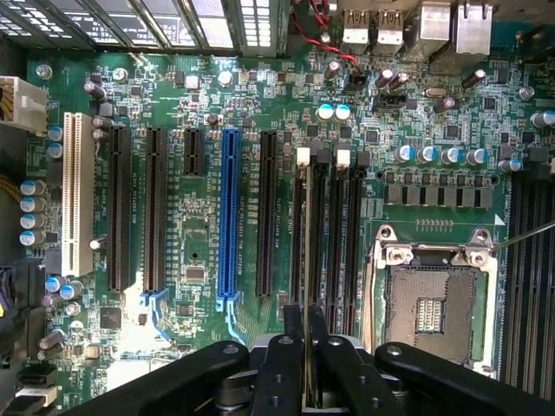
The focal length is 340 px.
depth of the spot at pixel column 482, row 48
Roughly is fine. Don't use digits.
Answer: one hundred sixty-one millimetres
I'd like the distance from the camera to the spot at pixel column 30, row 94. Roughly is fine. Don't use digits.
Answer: one hundred seventy-three millimetres
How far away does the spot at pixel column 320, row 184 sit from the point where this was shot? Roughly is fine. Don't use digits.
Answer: one hundred eighty-eight millimetres
